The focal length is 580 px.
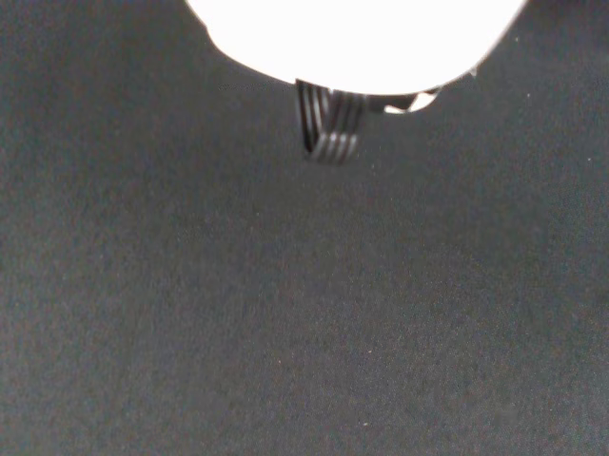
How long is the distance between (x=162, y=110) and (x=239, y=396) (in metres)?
0.126

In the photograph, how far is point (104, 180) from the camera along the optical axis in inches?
9.81

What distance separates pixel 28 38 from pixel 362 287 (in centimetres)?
17.6

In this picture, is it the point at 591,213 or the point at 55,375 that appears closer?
the point at 591,213

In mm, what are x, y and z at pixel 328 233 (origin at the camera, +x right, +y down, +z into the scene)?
(9, 2, 243)

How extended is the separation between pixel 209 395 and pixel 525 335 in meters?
0.134

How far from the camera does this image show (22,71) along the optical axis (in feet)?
0.819

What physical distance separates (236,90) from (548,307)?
156 mm

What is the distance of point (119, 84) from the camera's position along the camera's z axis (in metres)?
0.247

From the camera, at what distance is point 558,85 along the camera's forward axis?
0.233m

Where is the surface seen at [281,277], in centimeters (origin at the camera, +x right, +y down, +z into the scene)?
(-1.1, 2.1, 24.6)

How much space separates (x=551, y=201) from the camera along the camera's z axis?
23.6 cm

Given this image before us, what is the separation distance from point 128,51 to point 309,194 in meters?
0.097

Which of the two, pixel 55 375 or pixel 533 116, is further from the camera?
pixel 55 375

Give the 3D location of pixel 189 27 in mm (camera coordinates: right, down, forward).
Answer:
(-49, -84, 243)

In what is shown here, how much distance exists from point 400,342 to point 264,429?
6.9 centimetres

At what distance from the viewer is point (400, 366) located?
0.243 m

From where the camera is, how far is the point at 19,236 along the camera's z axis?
253 mm

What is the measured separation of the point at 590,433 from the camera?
23.9 centimetres

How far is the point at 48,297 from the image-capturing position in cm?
25.4
